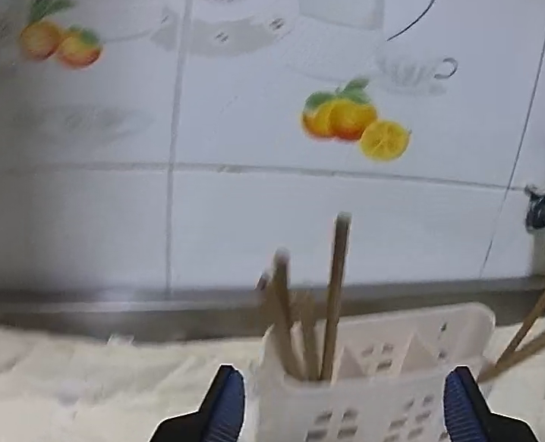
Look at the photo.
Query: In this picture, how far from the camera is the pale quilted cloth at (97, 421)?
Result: 36.3 centimeters.
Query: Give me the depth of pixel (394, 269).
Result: 45.1 centimeters.
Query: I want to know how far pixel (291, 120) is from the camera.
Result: 36.8 centimeters.
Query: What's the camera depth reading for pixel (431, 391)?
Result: 29.6 centimeters.
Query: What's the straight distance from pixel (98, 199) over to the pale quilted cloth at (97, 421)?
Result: 19.0 centimeters.
